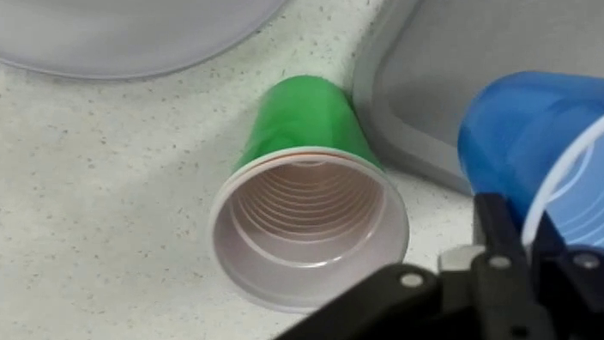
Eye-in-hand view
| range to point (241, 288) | 0.307 metres |
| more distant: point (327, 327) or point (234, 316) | Point (234, 316) |
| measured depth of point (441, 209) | 0.443 metres |
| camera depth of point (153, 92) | 0.394 metres |
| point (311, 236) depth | 0.335 metres |
